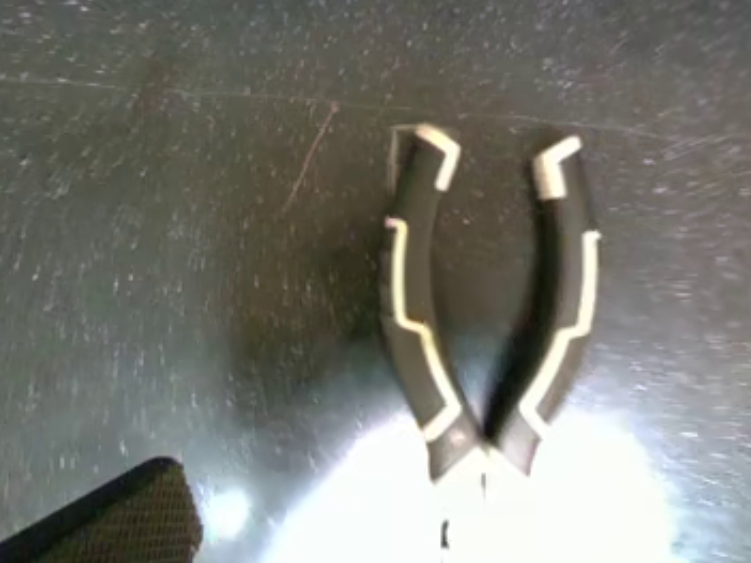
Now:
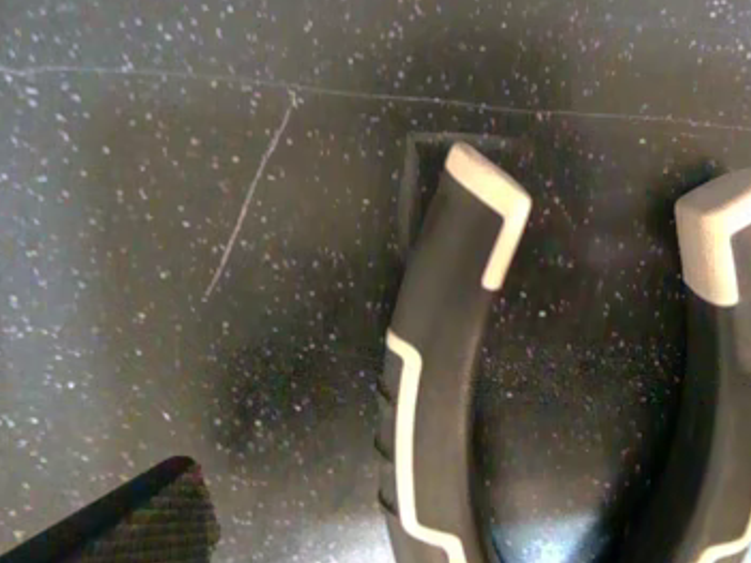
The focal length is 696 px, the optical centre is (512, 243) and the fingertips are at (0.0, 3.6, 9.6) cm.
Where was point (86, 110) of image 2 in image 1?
[223, 113]
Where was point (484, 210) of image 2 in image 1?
[436, 149]
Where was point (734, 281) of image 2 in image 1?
[561, 185]
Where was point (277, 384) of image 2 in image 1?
[319, 265]
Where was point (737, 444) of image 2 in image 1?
[571, 270]
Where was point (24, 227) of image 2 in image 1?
[184, 175]
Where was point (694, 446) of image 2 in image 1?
[551, 282]
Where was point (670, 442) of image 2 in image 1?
[541, 291]
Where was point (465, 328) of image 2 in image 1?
[427, 209]
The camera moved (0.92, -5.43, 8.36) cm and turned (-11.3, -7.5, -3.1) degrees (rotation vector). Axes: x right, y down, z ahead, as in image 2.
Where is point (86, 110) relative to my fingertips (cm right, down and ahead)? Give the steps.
In image 1: (223, 113)
Lens distortion: small
Without the rotation = (223, 113) rotated by (11.3, 7.5, 3.1) degrees = (323, -41)
Shift in x = 323 - 86 = 237 px
Pixels from centre = 323 - 512 = -189 px
Depth = (focal length * move right - pixels from centre * move ahead) / shift = (696 * 0.92 - (-189) * 8.36) / 237 = (640.32 - (-1580.04)) / 237 = 2220.36 / 237 = 9.4 cm
Right of the camera = (x - centre x) * depth / focal length = (86 - 512) * 9.4 / 696 = -5.8 cm
Down from the camera = (y - centre y) * depth / focal length = (110 - 243) * 9.4 / 696 = -1.8 cm
From the fingertips = (right, down, depth) - fingertips = (-5.8, -1.8, 9.4) - (0.0, 3.6, 9.6) = (-5.8, -5.4, -0.2) cm
Between the fingers? no
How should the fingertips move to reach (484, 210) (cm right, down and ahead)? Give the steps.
In image 1: (436, 149)
Lens distortion: small
Without the rotation = (436, 149) rotated by (11.3, 7.5, 3.1) degrees = (535, 3)
Shift in y = 3 - 210 = -207 px
Pixels from centre = 3 - 243 = -240 px
Depth = (focal length * move down - pixels from centre * move ahead) / shift = (696 * (-5.43) - (-240) * 8.36) / (-207) = (-3779.28 - (-2006.4)) / (-207) = -1772.88 / (-207) = 8.6 cm
Right of the camera = (x - centre x) * depth / focal length = (484 - 512) * 8.6 / 696 = -0.3 cm
Down from the camera = (y - centre y) * depth / focal length = (210 - 243) * 8.6 / 696 = -0.4 cm
From the fingertips = (right, down, depth) - fingertips = (-0.3, -0.4, 8.6) - (0.0, 3.6, 9.6) = (-0.3, -4.0, -1.0) cm
Between the fingers? no
